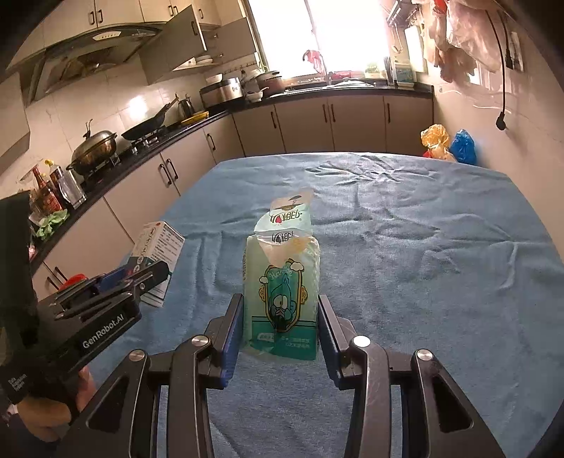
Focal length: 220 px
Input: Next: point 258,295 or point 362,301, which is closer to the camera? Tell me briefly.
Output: Point 258,295, I think.
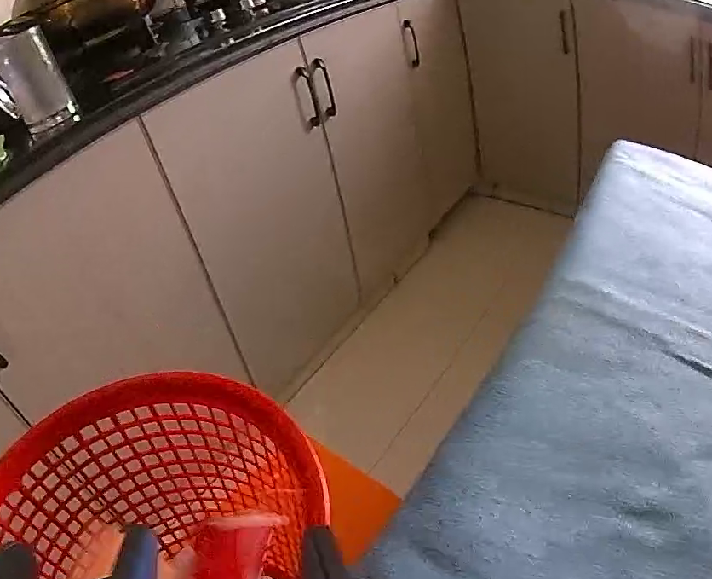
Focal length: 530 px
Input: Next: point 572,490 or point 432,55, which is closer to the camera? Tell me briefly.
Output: Point 572,490, I think.
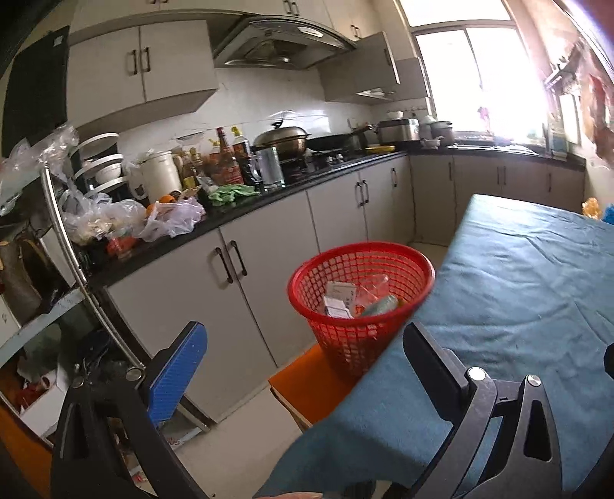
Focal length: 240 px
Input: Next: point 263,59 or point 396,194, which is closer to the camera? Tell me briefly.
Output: Point 263,59, I think.
